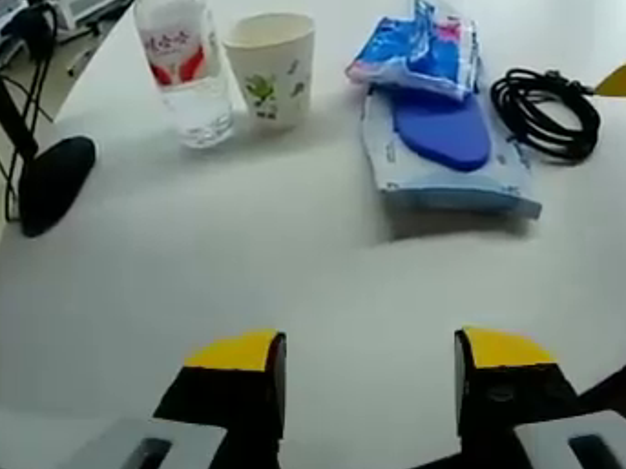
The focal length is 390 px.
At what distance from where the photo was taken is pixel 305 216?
0.252 meters

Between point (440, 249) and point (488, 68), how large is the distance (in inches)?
9.37

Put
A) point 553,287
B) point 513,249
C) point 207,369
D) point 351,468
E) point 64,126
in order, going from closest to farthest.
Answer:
point 207,369
point 351,468
point 553,287
point 513,249
point 64,126

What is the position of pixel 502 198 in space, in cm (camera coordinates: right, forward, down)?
(11.3, 21.1, -1.9)

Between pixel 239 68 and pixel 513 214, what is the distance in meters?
0.219

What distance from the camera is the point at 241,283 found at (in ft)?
0.744

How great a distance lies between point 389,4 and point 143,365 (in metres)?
0.519

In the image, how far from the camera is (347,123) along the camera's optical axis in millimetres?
305

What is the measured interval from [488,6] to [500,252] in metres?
0.440

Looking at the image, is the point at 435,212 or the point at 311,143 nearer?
the point at 435,212

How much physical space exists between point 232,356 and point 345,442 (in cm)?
10.0

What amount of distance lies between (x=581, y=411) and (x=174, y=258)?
233 mm

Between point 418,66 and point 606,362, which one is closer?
point 606,362

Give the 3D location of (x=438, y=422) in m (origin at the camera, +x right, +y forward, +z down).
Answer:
(0.056, 0.165, 0.094)

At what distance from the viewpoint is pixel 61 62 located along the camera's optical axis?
7.443ft

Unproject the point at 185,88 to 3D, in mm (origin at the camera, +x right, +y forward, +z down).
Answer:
(-96, 256, -101)

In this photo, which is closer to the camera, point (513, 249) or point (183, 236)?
point (513, 249)

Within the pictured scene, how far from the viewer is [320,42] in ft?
1.323

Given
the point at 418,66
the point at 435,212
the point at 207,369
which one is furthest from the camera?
the point at 418,66

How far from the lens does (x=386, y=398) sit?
17.7 cm

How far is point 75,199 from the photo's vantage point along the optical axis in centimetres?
28.6

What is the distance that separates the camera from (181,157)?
30.2 cm

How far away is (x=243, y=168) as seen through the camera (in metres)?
0.285
